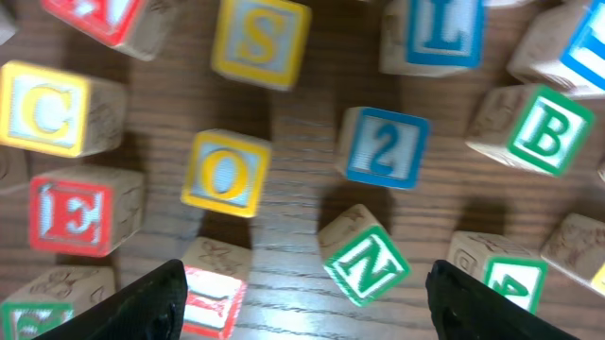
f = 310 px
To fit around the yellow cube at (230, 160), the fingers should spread 29 millimetres.
